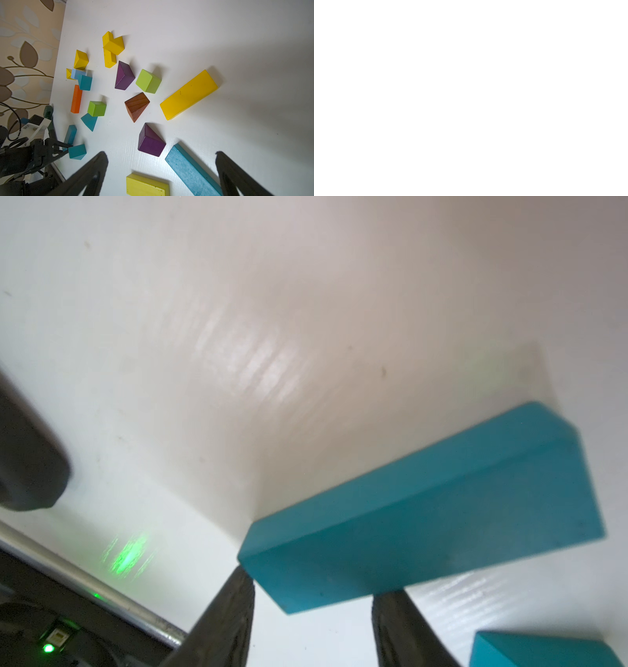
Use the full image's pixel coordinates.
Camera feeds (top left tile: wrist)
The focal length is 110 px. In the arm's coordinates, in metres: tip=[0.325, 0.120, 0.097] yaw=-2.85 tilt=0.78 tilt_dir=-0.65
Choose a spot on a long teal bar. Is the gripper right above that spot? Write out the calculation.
Long teal bar: pixel (189, 169)
Where the gripper would land: (189, 138)
Error right in the picture ~ 0.004 m
Error up in the picture ~ -0.037 m
Picture right, in the arm's axes = (cos(yaw), sin(yaw)) = (cos(-2.85), sin(-2.85)) = (-0.958, -0.287)
Picture up, in the arm's axes = (-sin(yaw), cos(yaw)) = (0.287, -0.958)
Move = error right * picture right + error up * picture up = 0.004 * (-0.958, -0.287) + (-0.037) * (0.287, -0.958) = (-0.014, 0.034) m
New position = tip + move = (0.325, 0.120) + (-0.014, 0.034) = (0.311, 0.154) m
Length of the move = sqrt((-0.014)**2 + 0.034**2) = 0.037 m
Lined up (within 0.02 m)? 0.037 >= 0.02, so no
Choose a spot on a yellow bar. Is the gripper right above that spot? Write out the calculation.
Yellow bar: pixel (146, 185)
Where the gripper would land: (189, 138)
Error right in the picture ~ -0.074 m
Error up in the picture ~ -0.081 m
Picture right, in the arm's axes = (cos(yaw), sin(yaw)) = (cos(-2.85), sin(-2.85)) = (-0.958, -0.287)
Picture up, in the arm's axes = (-sin(yaw), cos(yaw)) = (0.287, -0.958)
Move = error right * picture right + error up * picture up = -0.074 * (-0.958, -0.287) + (-0.081) * (0.287, -0.958) = (0.048, 0.099) m
New position = tip + move = (0.325, 0.120) + (0.048, 0.099) = (0.373, 0.219) m
Length of the move = sqrt(0.048**2 + 0.099**2) = 0.110 m
Lined up (within 0.02 m)? 0.110 >= 0.02, so no
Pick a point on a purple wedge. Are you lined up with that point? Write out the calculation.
Purple wedge: pixel (151, 140)
Where the gripper would land: (189, 138)
Error right in the picture ~ -0.059 m
Error up in the picture ~ -0.006 m
Picture right, in the arm's axes = (cos(yaw), sin(yaw)) = (cos(-2.85), sin(-2.85)) = (-0.958, -0.287)
Picture up, in the arm's axes = (-sin(yaw), cos(yaw)) = (0.287, -0.958)
Move = error right * picture right + error up * picture up = -0.059 * (-0.958, -0.287) + (-0.006) * (0.287, -0.958) = (0.055, 0.023) m
New position = tip + move = (0.325, 0.120) + (0.055, 0.023) = (0.380, 0.143) m
Length of the move = sqrt(0.055**2 + 0.023**2) = 0.060 m
Lined up (within 0.02 m)? 0.060 >= 0.02, so no
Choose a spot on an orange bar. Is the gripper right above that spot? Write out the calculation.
Orange bar: pixel (75, 99)
Where the gripper would land: (189, 138)
Error right in the picture ~ -0.371 m
Error up in the picture ~ 0.076 m
Picture right, in the arm's axes = (cos(yaw), sin(yaw)) = (cos(-2.85), sin(-2.85)) = (-0.958, -0.287)
Picture up, in the arm's axes = (-sin(yaw), cos(yaw)) = (0.287, -0.958)
Move = error right * picture right + error up * picture up = -0.371 * (-0.958, -0.287) + 0.076 * (0.287, -0.958) = (0.377, 0.034) m
New position = tip + move = (0.325, 0.120) + (0.377, 0.034) = (0.702, 0.154) m
Length of the move = sqrt(0.377**2 + 0.034**2) = 0.379 m
Lined up (within 0.02 m)? 0.379 >= 0.02, so no
